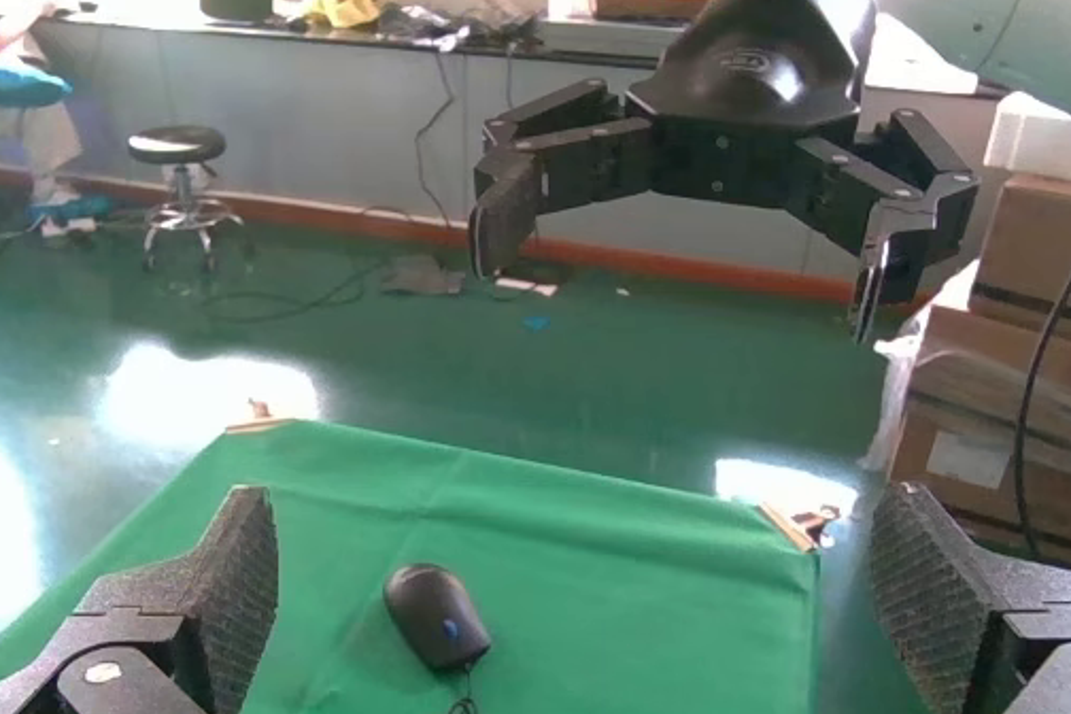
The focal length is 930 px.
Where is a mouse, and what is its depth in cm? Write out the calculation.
Pixel: (438, 613)
Edges: (402, 636), (470, 597)
Size in pixels = sqrt((470 - 402)^2 + (636 - 597)^2) = 78 px
True size ≈ 6.0 cm
Depth = focal length * true size / size in pixels = 930 * 6.0 / 78 = 71.5 cm
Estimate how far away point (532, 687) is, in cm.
67.6
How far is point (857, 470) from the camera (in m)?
2.319
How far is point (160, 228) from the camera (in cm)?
326.9
